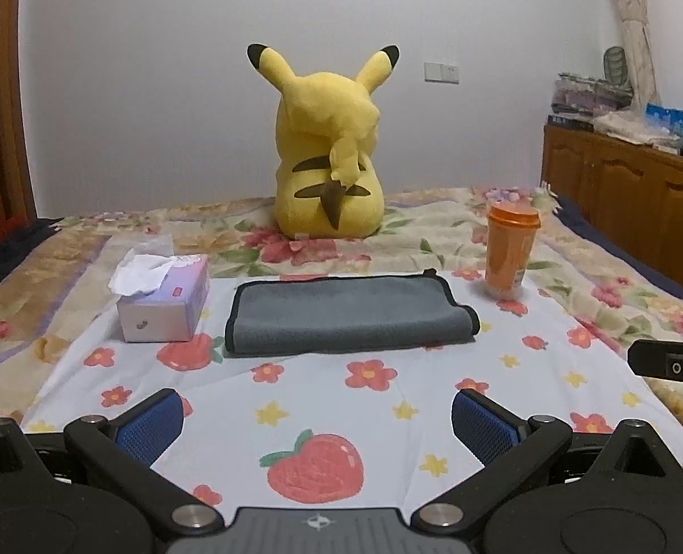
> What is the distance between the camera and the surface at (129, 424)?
99 millimeters.
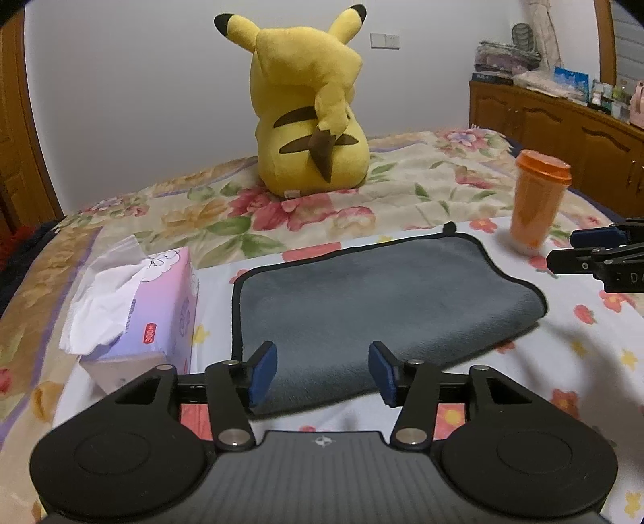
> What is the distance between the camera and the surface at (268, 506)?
39 millimeters.
